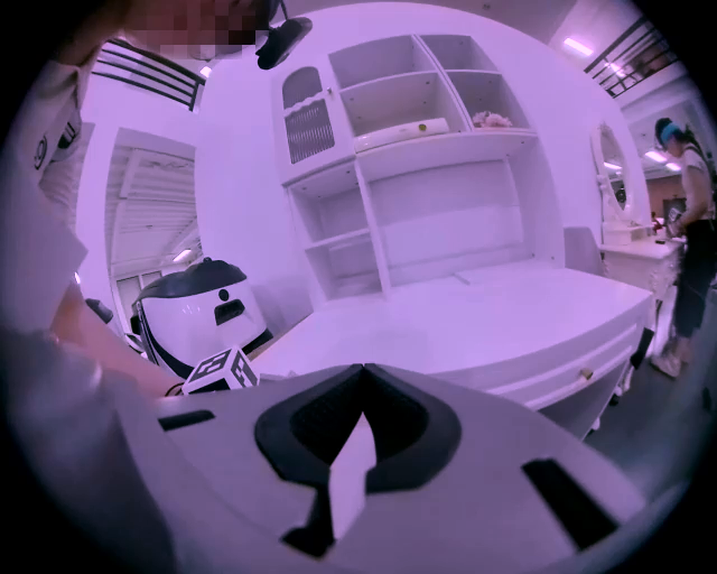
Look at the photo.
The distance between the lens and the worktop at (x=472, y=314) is 328 mm.
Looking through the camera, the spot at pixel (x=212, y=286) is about 558 mm away.
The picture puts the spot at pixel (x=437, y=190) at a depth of 644 mm.
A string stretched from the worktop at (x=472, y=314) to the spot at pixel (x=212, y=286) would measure 883 mm.
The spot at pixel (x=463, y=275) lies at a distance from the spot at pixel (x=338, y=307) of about 513 mm.
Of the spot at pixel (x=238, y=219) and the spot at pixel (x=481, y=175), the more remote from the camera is the spot at pixel (x=238, y=219).
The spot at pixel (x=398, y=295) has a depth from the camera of 598 mm.
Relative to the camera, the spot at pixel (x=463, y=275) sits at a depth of 630 mm.
